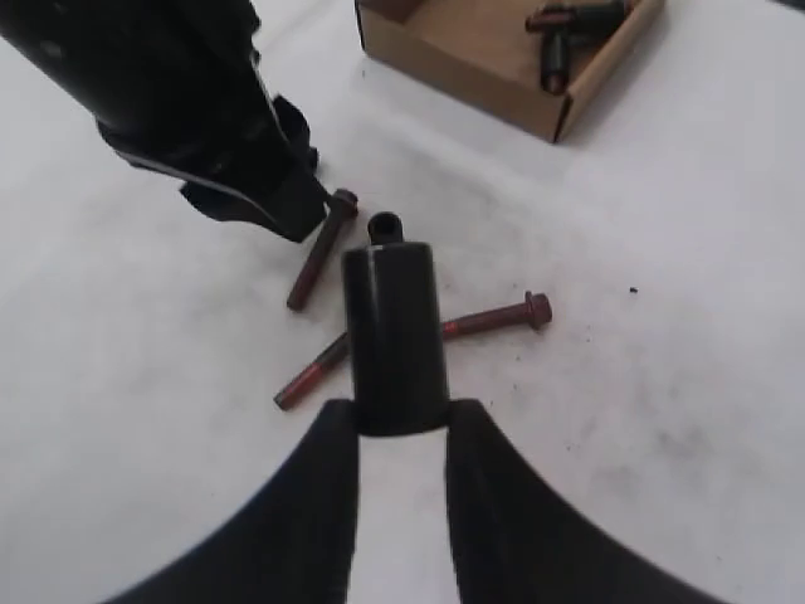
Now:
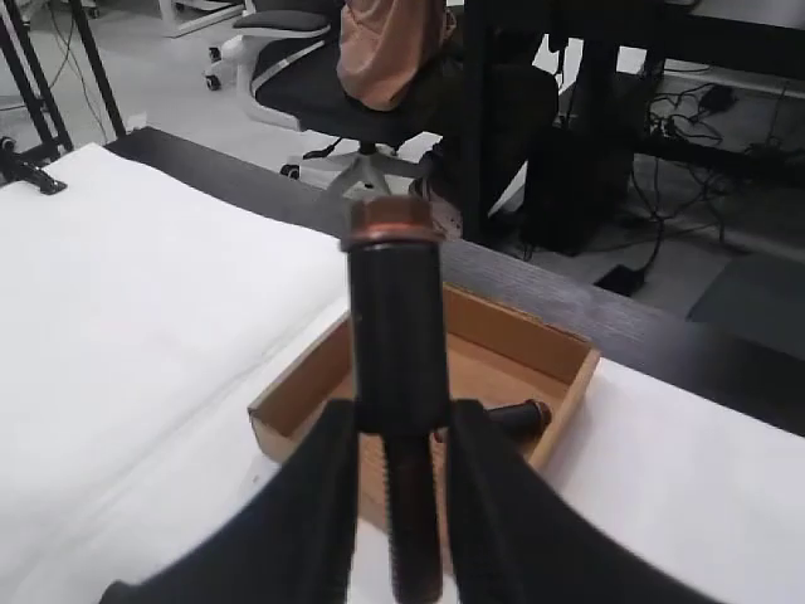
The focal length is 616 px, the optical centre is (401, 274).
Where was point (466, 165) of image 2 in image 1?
out of view
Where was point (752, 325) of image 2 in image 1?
out of view
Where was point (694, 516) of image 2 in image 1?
[754, 102]
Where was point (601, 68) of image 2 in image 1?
out of view
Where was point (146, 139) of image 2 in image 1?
out of view
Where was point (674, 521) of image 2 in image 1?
[735, 105]
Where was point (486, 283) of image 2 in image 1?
out of view
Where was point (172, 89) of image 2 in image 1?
out of view
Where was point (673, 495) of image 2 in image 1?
[737, 87]
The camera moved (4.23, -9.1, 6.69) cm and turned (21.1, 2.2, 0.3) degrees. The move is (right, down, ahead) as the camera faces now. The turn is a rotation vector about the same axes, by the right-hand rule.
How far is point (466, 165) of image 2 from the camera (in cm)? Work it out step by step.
In image 1: out of view, so can't triangulate
Depth by eye ≈ 145.1 cm
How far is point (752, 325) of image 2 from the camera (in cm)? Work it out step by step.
In image 1: out of view, so can't triangulate
Depth by eye ≈ 87.7 cm
